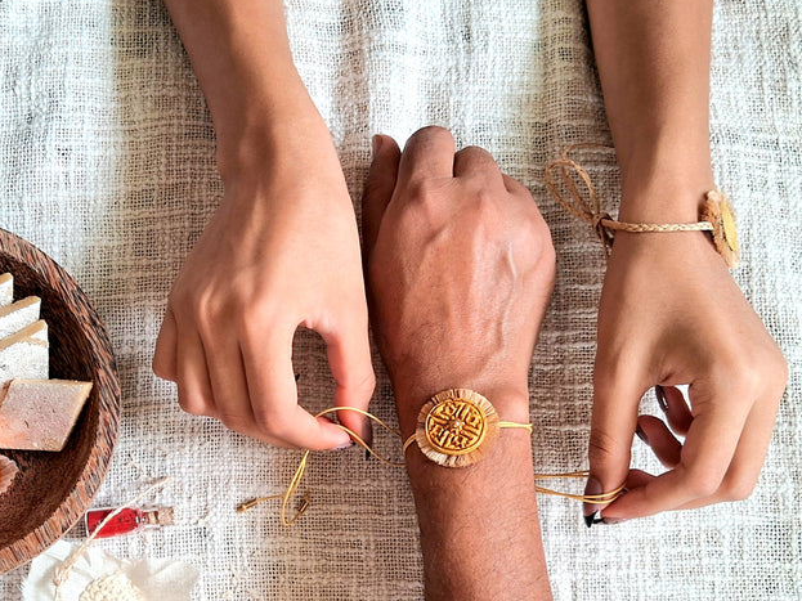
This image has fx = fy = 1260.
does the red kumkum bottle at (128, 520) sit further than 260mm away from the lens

yep

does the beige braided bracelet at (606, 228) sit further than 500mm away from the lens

yep

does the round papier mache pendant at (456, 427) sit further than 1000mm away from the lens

nope

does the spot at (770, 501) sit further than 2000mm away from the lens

nope

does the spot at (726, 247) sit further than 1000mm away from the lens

nope

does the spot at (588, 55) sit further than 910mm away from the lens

nope

